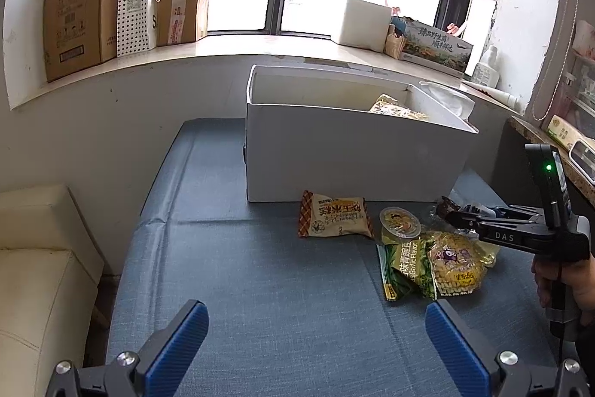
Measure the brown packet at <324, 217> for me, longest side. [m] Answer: 0.076m
